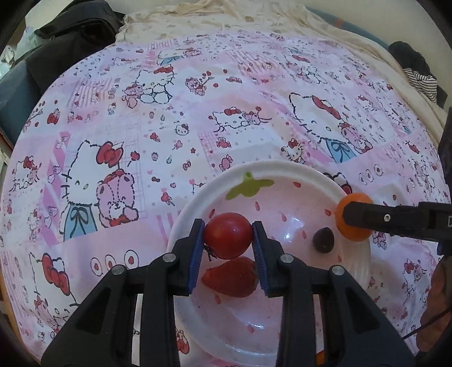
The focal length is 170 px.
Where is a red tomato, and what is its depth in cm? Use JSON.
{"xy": [228, 236], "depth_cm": 10.4}
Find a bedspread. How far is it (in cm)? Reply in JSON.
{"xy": [141, 113], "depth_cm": 20.8}
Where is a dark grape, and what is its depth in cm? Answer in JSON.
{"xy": [323, 239], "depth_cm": 14.5}
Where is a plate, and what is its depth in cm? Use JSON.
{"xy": [262, 172], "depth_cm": 17.0}
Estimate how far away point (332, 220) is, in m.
0.163
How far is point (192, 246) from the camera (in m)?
0.087
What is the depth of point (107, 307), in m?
0.040
